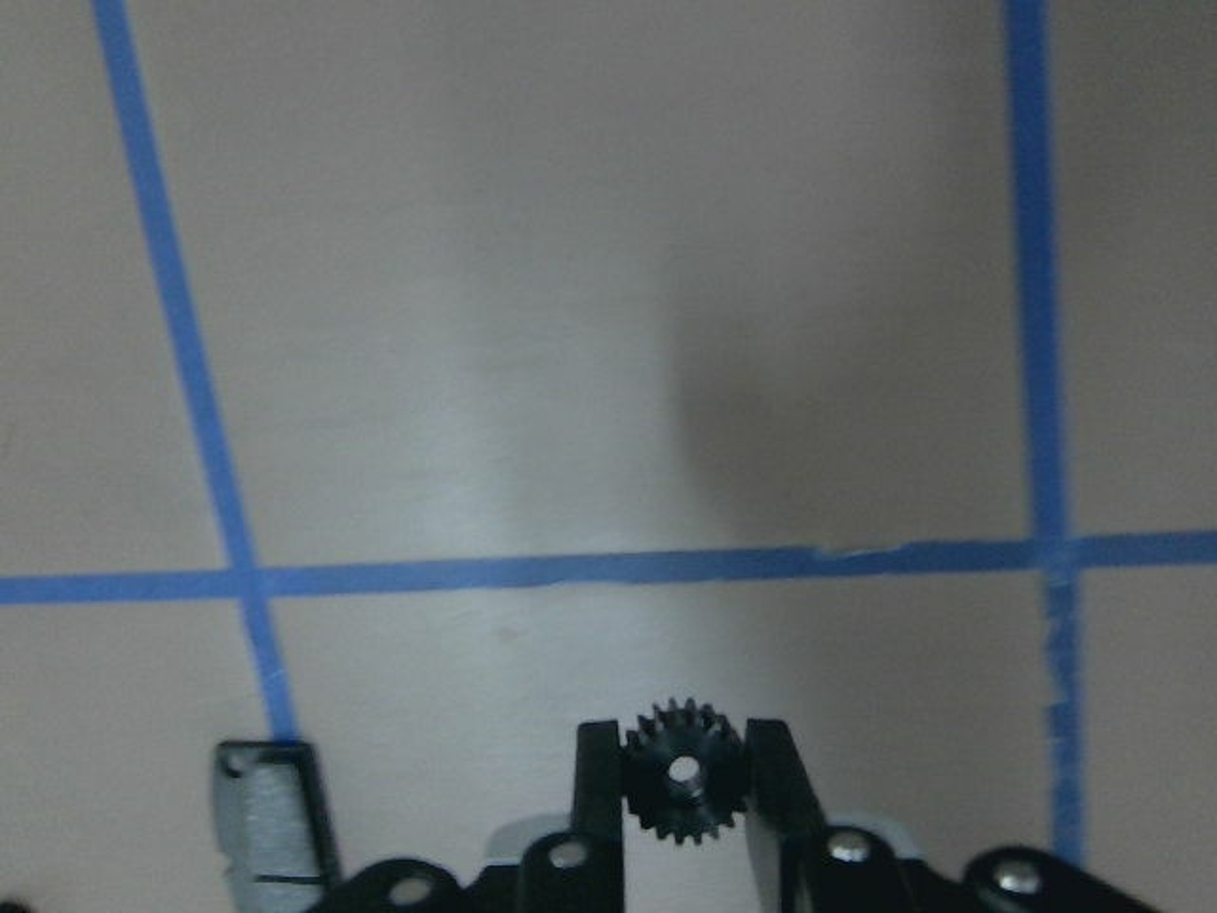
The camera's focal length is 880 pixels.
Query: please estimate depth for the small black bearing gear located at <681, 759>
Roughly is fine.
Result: 15 cm
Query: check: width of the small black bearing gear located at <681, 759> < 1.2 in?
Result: Yes
